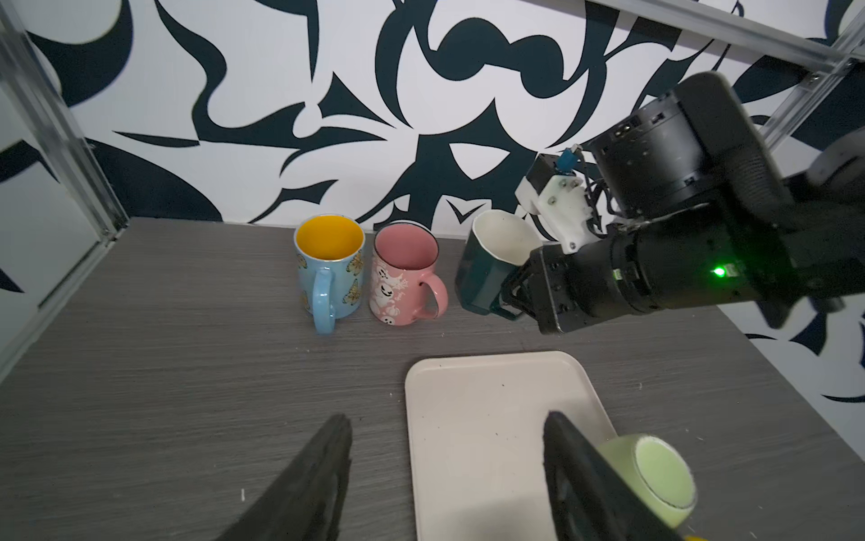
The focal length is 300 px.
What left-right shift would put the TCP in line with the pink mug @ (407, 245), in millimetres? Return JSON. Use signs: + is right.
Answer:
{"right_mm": -47}
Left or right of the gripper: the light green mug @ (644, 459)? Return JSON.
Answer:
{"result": "right"}
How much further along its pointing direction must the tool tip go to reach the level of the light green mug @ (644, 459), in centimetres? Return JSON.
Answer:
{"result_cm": 11.1}
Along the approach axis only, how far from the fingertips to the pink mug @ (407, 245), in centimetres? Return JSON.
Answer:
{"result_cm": 33.2}
